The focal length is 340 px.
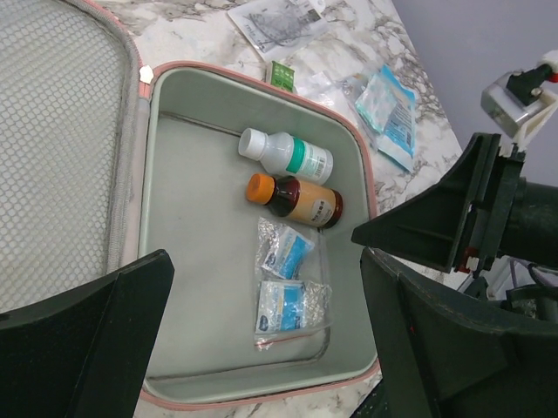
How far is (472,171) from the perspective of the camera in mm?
234

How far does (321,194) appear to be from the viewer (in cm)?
35.6

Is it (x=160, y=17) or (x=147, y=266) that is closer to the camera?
(x=147, y=266)

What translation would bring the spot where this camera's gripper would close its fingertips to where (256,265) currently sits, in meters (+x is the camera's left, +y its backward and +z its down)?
(0.018, -0.191, 0.033)

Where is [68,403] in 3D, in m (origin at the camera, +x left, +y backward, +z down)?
(0.048, -0.076, 0.043)

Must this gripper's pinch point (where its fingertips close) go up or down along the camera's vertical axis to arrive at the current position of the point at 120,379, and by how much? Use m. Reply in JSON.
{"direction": "down", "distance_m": 0.031}

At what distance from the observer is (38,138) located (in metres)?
0.18

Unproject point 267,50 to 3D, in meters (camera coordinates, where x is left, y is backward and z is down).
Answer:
(0.019, -0.438, -0.211)

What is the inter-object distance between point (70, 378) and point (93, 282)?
31 millimetres

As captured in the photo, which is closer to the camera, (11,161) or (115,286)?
(115,286)

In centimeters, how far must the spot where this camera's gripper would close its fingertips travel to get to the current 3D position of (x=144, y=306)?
5.3

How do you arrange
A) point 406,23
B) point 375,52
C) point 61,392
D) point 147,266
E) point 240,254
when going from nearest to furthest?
1. point 61,392
2. point 147,266
3. point 240,254
4. point 375,52
5. point 406,23

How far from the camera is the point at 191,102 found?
1.014ft

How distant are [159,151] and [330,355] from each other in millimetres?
258

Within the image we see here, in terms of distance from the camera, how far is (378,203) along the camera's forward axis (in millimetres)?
490

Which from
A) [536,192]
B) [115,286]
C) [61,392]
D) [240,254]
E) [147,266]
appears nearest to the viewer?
[61,392]

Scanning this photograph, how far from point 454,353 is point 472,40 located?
758 mm

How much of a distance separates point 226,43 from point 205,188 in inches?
7.65

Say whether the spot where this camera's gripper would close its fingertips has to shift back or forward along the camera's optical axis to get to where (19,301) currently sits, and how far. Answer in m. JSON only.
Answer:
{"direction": "forward", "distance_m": 0.019}

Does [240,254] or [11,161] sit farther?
[240,254]

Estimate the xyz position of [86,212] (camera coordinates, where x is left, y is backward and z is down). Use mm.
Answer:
(112, -195, -1)

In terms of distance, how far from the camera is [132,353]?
0.11 m

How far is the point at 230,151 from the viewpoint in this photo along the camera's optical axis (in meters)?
0.36

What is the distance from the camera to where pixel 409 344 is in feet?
0.32

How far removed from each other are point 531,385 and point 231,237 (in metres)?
0.29

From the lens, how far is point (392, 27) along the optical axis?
2.178ft

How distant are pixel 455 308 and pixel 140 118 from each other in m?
0.22
